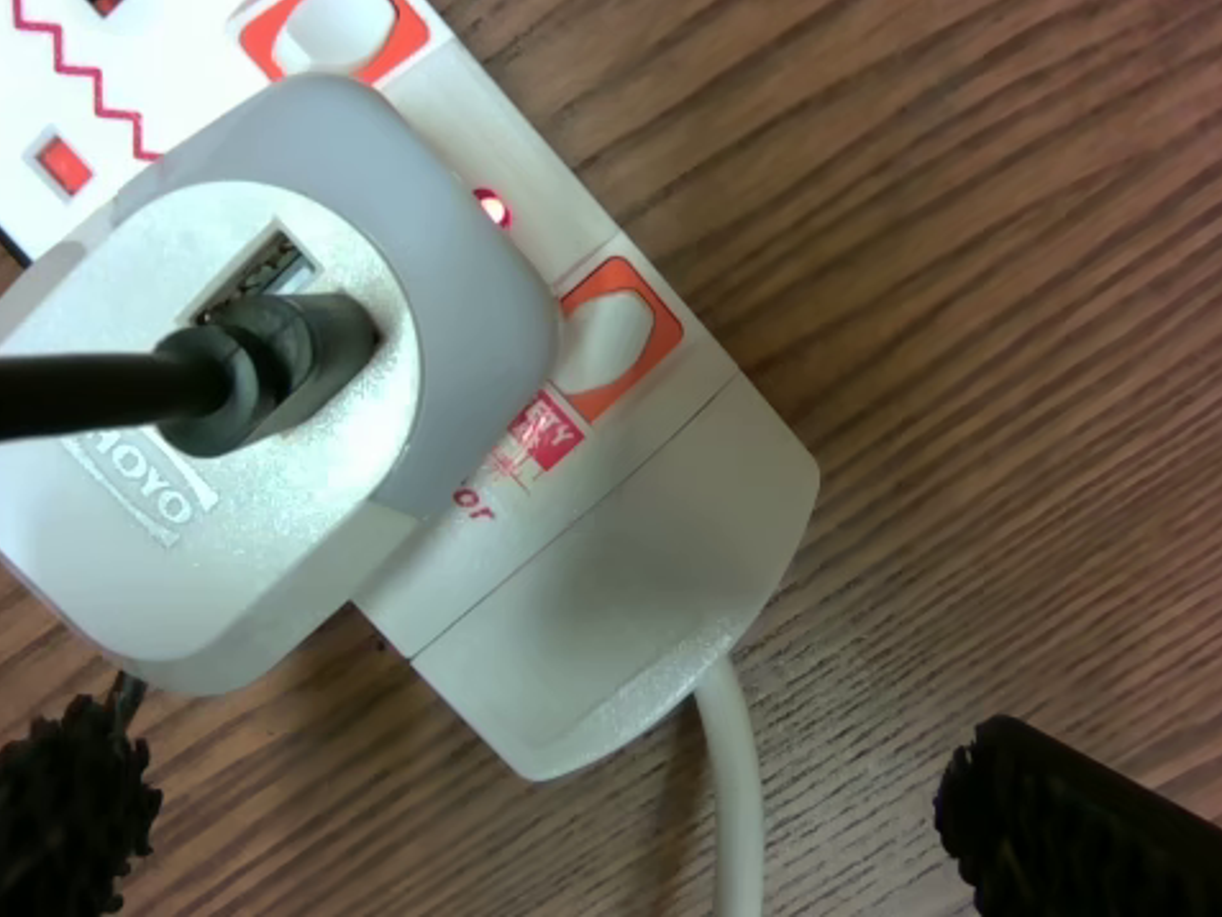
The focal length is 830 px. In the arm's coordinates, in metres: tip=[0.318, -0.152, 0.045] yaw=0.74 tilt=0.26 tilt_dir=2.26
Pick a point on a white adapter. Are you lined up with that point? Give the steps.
White adapter: at (242, 482)
Spot straight below the gripper: (563, 659)
Offset right in the picture: about -0.033 m
Offset up in the picture: about 0.034 m
Picture right, in the arm's axes = (cos(yaw), sin(yaw)) = (cos(0.74), sin(0.74)) = (0.738, 0.674)
Picture up, in the arm's axes = (-sin(yaw), cos(yaw)) = (-0.674, 0.738)
Move = offset right * picture right + offset up * picture up = -0.033 * (0.738, 0.674) + 0.034 * (-0.674, 0.738) = (-0.047, 0.003) m
New position = tip + move = (0.318, -0.152) + (-0.047, 0.003) = (0.271, -0.149) m
Length of the move = sqrt((-0.047)^2 + 0.003^2) = 0.047 m
Lined up (within 0.02 m)? 0.047 >= 0.02, so no
